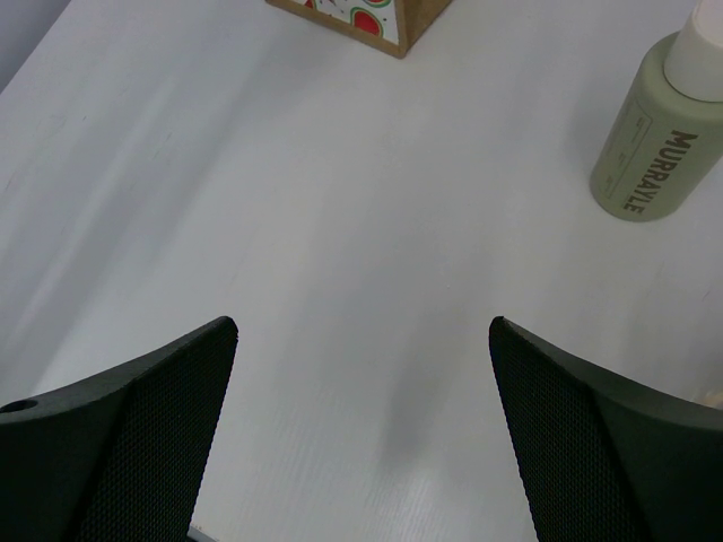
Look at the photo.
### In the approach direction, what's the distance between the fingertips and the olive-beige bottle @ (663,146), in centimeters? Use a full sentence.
Projected onto the approach axis, the distance from the fingertips to the olive-beige bottle @ (663,146) comes to 14.0cm.

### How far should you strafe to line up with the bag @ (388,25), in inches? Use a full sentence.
The off-center distance of the bag @ (388,25) from the gripper centerline is 0.9in right.

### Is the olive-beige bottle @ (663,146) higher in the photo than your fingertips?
Yes.

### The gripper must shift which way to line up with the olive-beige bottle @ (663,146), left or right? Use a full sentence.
Relative to my fingers, the olive-beige bottle @ (663,146) is on my right.

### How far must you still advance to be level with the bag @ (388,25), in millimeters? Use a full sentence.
For the fingertips to be even with the bag @ (388,25), the arm must advance 383mm.

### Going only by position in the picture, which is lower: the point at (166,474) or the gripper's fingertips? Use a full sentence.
The point at (166,474) is lower in the picture.

